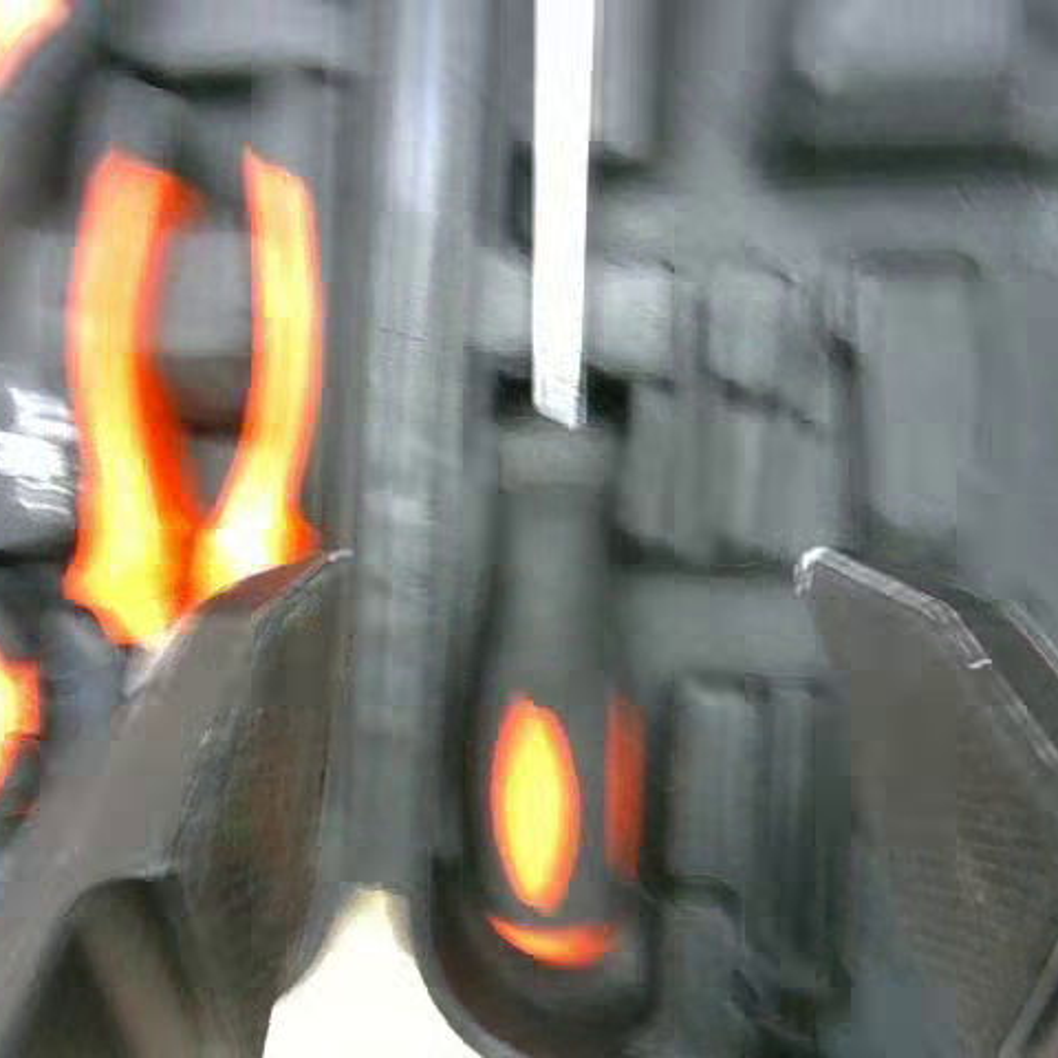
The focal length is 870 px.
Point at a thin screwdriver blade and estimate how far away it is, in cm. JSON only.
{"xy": [560, 142], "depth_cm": 14.9}
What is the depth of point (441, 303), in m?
0.144
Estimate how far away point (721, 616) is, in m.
0.150
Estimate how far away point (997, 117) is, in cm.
13.8
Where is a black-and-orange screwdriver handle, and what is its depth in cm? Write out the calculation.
Location: (556, 772)
Endpoints: (549, 966), (566, 430)
Apparent size = sqrt((566 - 549)^2 + (966 - 430)^2) = 536 px
Actual size ≈ 9.1 cm
Distance = focal length * actual size / apparent size = 870 * 9.1 / 536 = 14.8 cm
